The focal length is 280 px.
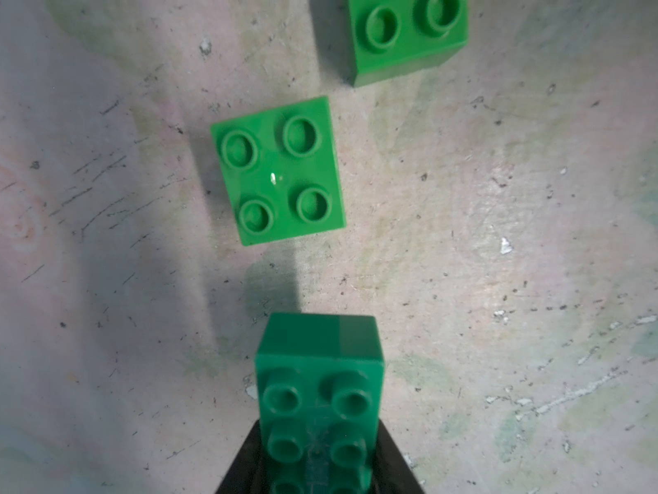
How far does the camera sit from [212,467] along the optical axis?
0.16 metres

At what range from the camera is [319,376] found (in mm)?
68

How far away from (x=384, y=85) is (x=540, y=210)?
0.07m

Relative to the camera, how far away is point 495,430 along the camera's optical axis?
14.4 centimetres

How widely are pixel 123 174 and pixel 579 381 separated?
0.22 meters

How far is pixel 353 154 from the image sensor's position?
0.11 m

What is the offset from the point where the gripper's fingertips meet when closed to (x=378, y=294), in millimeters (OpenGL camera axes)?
(26, 36, -31)

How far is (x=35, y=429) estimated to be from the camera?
154 millimetres

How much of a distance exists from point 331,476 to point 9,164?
163mm

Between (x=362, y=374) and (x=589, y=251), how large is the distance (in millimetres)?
110

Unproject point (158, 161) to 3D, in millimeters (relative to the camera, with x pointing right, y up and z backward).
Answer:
(-67, 31, -108)

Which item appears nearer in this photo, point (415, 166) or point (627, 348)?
point (415, 166)

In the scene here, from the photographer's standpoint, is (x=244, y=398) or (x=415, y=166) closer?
(x=415, y=166)

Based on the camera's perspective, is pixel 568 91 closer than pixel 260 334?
Yes

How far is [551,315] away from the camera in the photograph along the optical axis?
12.4cm

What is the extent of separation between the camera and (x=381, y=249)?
0.12 meters

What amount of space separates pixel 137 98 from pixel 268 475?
4.97 inches

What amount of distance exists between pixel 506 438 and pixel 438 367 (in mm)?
59

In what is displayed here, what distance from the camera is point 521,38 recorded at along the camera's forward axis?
3.76 inches

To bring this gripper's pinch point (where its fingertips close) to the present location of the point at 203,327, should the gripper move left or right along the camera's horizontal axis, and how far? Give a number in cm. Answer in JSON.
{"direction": "left", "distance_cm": 5.7}

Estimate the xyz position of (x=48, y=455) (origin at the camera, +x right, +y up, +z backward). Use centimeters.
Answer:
(-17.9, -12.3, -16.1)

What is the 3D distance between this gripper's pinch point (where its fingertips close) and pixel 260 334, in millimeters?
51

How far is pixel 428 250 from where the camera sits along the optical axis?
0.383 feet

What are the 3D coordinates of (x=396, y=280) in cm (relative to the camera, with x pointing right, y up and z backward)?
(2.9, -1.4, -12.1)

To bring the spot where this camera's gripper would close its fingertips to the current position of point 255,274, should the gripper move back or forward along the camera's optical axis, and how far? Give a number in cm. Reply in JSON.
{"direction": "forward", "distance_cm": 3.0}
